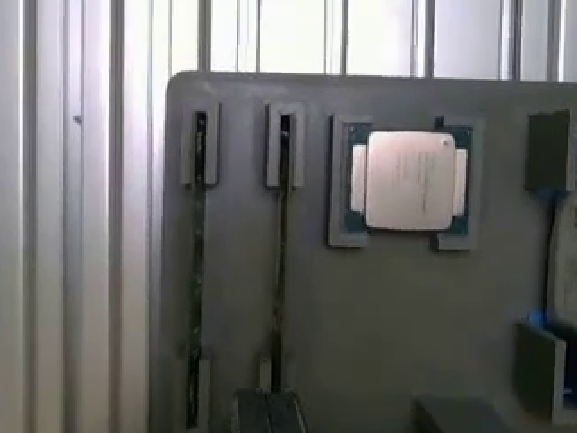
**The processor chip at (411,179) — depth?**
0.309 m from the camera.

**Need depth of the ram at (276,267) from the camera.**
The ram at (276,267) sits about 0.318 m away.

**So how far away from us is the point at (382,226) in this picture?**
Looks like 0.310 m.

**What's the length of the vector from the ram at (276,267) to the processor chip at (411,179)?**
Close to 0.070 m.

